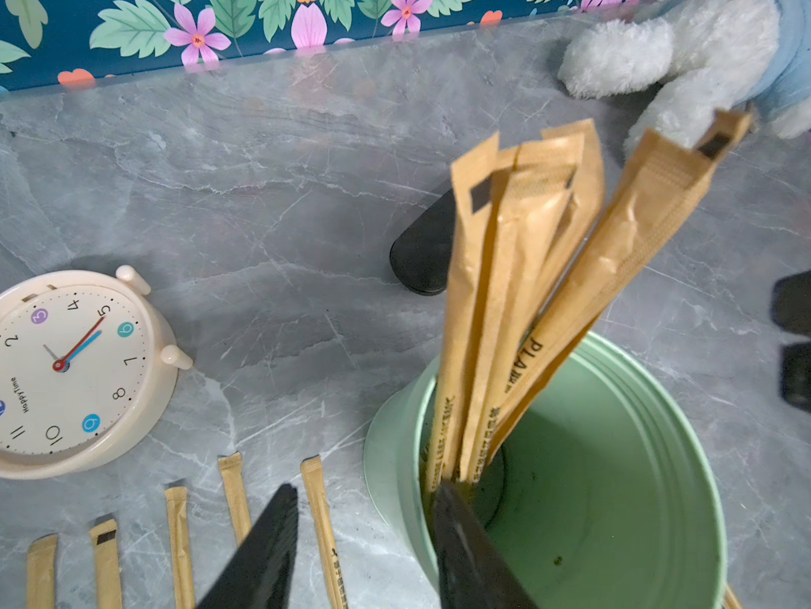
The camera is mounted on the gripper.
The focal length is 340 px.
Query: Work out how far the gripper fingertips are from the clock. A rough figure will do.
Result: 0.24 m away.
